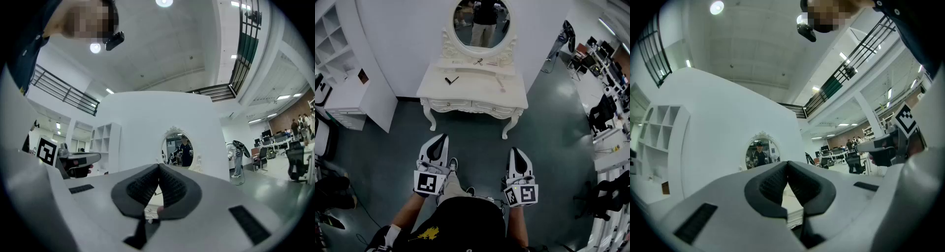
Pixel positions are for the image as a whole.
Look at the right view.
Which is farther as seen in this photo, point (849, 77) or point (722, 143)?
point (849, 77)

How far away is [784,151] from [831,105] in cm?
283.7

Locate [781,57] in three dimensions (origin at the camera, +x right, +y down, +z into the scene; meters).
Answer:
(-0.298, -3.528, 3.012)

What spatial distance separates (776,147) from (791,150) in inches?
10.61

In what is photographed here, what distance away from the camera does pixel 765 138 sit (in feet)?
3.458

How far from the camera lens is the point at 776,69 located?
3.639 metres

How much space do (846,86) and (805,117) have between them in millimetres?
2578

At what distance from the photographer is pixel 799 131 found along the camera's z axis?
1425 millimetres

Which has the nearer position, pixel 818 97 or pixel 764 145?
pixel 764 145

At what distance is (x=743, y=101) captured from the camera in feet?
3.894

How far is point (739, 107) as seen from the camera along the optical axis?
1107 millimetres

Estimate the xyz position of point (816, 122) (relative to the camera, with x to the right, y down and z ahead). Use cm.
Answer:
(146.1, -16.6, 356.8)

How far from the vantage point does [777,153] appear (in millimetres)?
1076

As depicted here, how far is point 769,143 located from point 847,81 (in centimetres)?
335.9

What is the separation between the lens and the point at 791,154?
1144 mm

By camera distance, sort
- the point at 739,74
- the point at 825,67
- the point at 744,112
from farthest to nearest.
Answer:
the point at 739,74 → the point at 825,67 → the point at 744,112

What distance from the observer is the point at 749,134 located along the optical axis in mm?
1010
